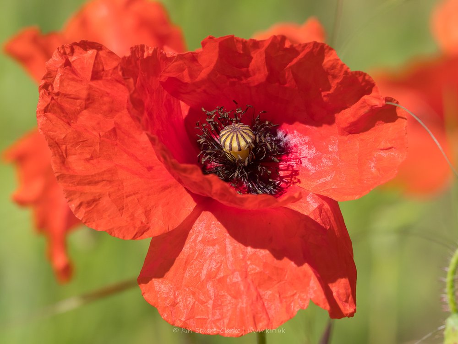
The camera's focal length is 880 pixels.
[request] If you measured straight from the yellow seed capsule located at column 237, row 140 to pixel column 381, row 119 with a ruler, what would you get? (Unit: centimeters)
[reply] about 3.1 cm
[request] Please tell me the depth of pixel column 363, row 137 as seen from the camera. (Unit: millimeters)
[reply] about 175 mm
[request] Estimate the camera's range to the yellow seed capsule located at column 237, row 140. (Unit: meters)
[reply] about 0.185 m
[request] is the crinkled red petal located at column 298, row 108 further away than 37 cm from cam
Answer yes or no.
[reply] no
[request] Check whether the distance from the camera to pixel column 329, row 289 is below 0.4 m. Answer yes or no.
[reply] yes
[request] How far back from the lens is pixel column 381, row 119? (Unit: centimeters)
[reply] about 17.2 cm
